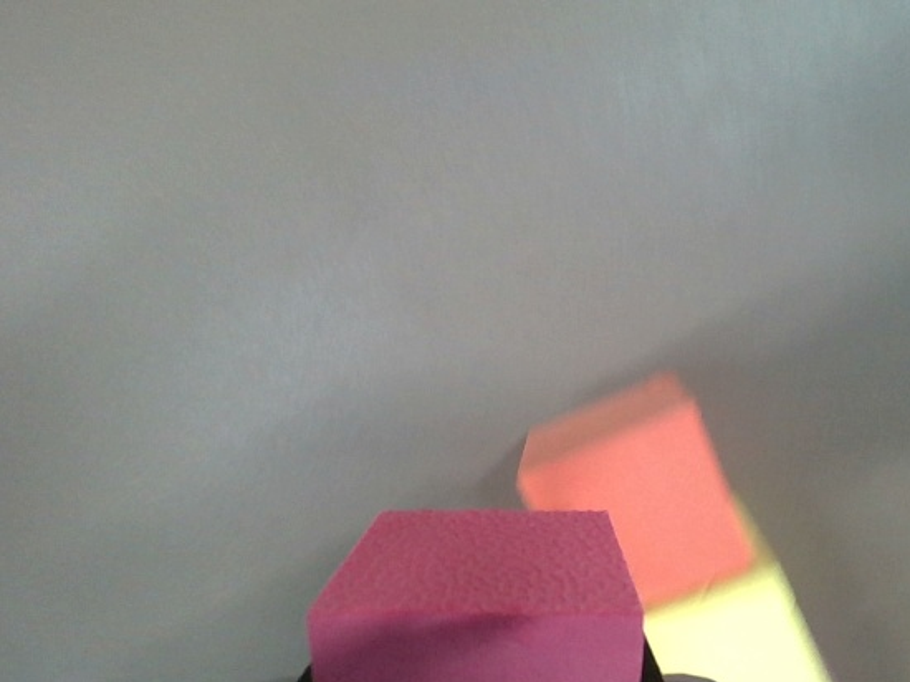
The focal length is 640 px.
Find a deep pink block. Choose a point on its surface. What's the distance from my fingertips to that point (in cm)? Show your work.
Where the fingertips would meet: pixel (491, 633), depth ≈ 16.4 cm
Deep pink block: pixel (475, 636), depth ≈ 11.2 cm
Ahead = object depth − fingertip depth = 11.2 − 16.4 = -5.2 cm
Right of the fingertips ≈ 0.1 cm
Down from the fingertips ≈ -1.8 cm
Straight-line distance = √(ahead² + right² + down²) = √((-5.2)² + 0.1² + (-1.8)²) = 5.5 cm
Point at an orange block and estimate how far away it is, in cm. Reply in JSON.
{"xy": [631, 456], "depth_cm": 20.1}
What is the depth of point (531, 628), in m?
0.11
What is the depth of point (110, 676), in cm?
31.8
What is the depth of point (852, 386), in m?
0.26
